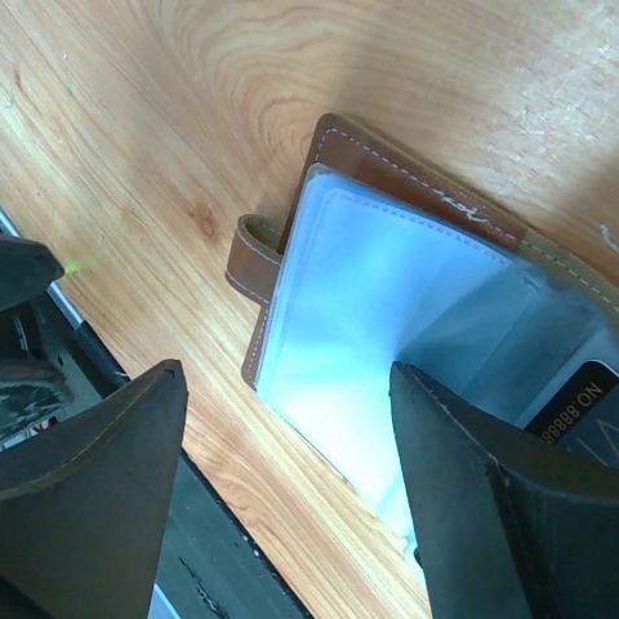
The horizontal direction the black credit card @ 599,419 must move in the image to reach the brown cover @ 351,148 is left.
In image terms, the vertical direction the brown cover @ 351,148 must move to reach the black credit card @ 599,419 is down.
